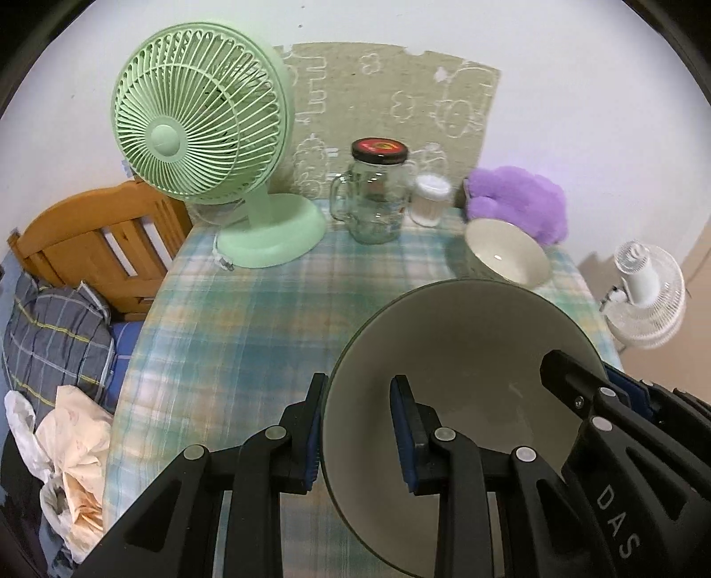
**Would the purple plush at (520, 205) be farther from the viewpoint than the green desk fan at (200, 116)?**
yes

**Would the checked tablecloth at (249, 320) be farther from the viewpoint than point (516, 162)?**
no

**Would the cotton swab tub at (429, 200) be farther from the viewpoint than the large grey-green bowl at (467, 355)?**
yes

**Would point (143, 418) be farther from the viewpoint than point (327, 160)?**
no

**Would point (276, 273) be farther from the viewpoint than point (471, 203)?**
no

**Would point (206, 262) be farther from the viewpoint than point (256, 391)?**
yes

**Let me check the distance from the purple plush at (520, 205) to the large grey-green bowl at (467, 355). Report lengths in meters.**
Somewhere around 0.37m.

